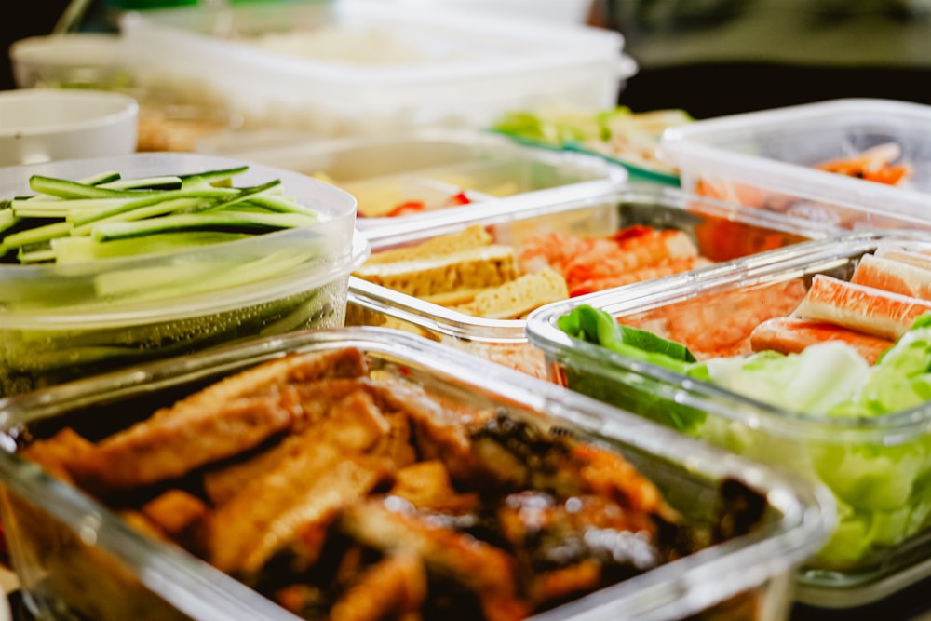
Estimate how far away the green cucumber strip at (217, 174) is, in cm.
73.3
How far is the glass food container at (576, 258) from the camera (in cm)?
91.0
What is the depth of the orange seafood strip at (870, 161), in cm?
96.9
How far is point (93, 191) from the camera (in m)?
0.69
